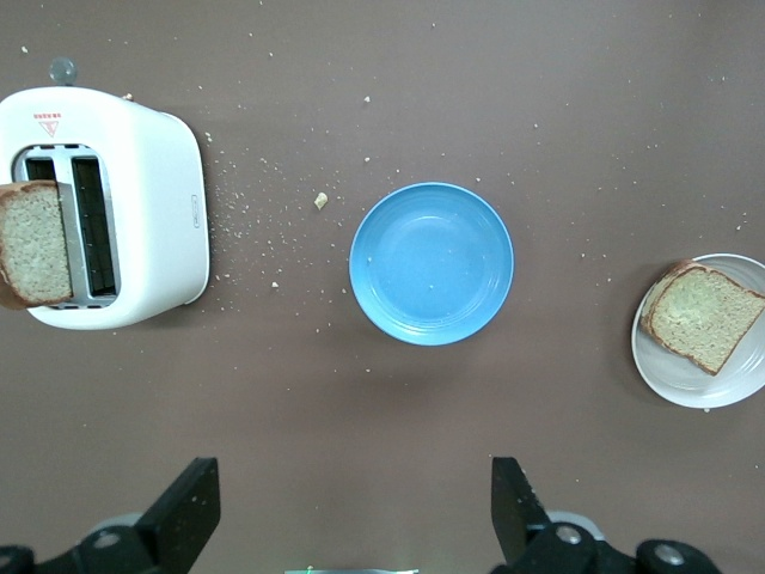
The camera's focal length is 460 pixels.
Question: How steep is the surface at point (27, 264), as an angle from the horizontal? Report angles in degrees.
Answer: 90°

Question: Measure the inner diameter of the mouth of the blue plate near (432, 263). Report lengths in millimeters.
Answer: 185 mm

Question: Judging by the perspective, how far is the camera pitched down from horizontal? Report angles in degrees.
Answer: 80°

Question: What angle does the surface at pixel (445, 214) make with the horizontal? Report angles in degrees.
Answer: 12°

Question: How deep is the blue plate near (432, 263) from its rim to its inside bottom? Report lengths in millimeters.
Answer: 17 mm

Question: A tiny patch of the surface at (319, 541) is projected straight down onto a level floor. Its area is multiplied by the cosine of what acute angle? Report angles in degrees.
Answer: 0°

